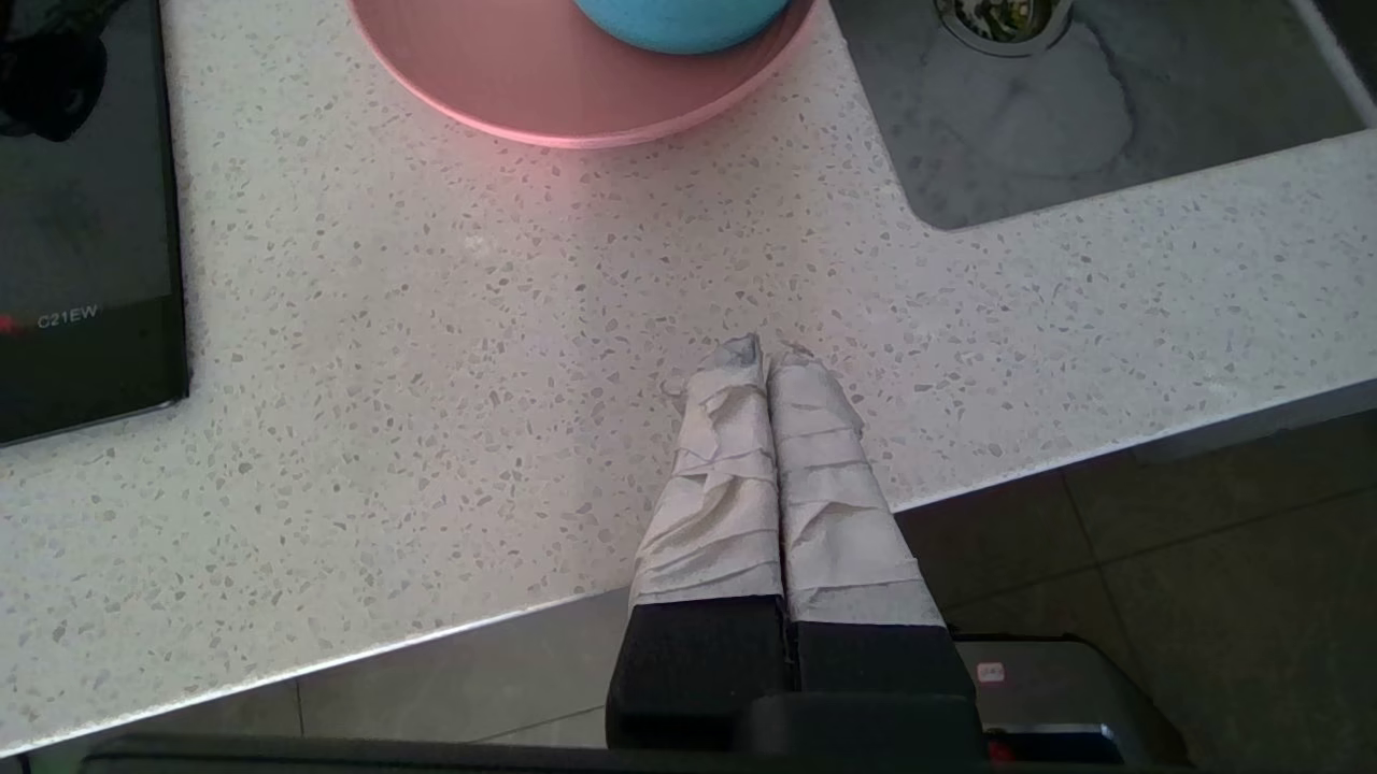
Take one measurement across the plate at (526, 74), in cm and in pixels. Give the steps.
Physical span ≈ 14.8 cm
Endpoints: (391, 74), (772, 74)
Span in the image = 772 − 391 = 381 px
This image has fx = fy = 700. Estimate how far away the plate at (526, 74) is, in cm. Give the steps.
Depth = focal length × physical span / span in the image = 700 × 14.8 / 381 = 27.2 cm
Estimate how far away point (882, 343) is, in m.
0.267
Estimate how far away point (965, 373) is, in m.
0.264
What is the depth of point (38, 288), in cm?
26.9
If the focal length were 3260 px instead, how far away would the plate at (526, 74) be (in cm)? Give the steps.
Depth = focal length × physical span / span in the image = 3260 × 14.8 / 381 = 126.6 cm
